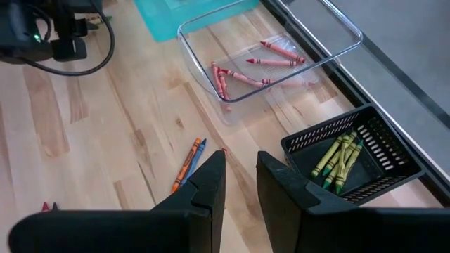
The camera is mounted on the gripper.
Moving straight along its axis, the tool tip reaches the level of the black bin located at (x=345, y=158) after 0.204 metres.
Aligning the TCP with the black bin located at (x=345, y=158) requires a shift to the right.
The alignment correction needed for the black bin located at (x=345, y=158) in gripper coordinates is 0.172 metres right and 0.110 metres down.
